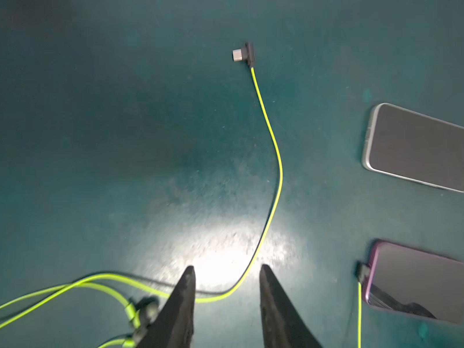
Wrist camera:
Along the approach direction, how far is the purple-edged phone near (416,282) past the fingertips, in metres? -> 0.090
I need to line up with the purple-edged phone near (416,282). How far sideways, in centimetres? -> right by 23.1
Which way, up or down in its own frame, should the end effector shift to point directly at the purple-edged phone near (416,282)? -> down
